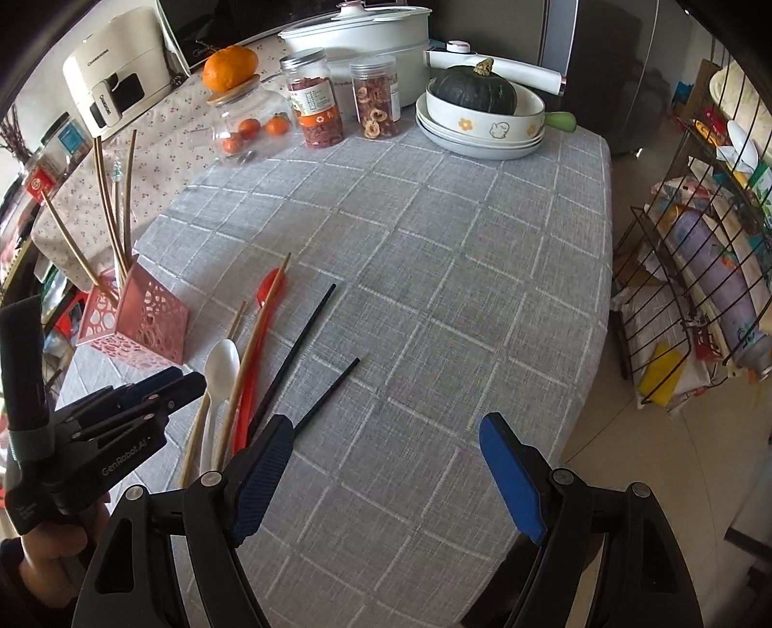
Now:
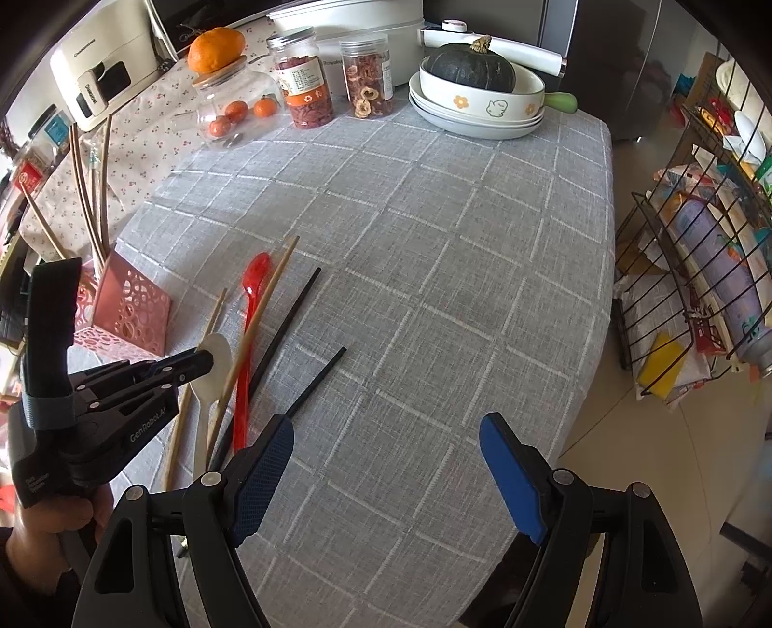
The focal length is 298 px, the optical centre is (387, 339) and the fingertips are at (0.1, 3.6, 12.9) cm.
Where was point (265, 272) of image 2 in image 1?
[280, 286]
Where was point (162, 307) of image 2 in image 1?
[181, 318]
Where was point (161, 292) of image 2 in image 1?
[180, 304]
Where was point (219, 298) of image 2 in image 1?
[237, 310]
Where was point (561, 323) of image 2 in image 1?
[560, 335]
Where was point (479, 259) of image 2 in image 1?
[483, 276]
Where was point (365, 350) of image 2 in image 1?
[378, 361]
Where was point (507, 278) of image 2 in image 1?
[509, 293]
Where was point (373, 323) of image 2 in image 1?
[384, 336]
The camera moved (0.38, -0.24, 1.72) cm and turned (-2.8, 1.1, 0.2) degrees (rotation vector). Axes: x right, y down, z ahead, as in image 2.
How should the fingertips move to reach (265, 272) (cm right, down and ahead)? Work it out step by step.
In image 1: (280, 286)
Lens distortion: small
Without the rotation = (280, 286) rotated by (2.8, -1.1, -0.2) degrees = (272, 271)
Disparity in x = 272 - 265 = 7 px, too small to triangulate
Estimated depth ≈ 24.0 cm
Right of the camera ≈ -10.7 cm
Down from the camera ≈ -5.9 cm
From the fingertips = (right, down, depth) - fingertips = (-10.7, -5.9, 24.0) - (0.1, 3.6, 12.9) = (-10.8, -9.5, 11.1) cm
Between the fingers? no
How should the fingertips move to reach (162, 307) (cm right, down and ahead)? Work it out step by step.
In image 1: (181, 318)
Lens distortion: too large to triangulate
Estimated depth ≈ 23.1 cm
Right of the camera ≈ -22.3 cm
Down from the camera ≈ -3.2 cm
From the fingertips = (right, down, depth) - fingertips = (-22.3, -3.2, 23.1) - (0.1, 3.6, 12.9) = (-22.4, -6.8, 10.2) cm
Between the fingers? no
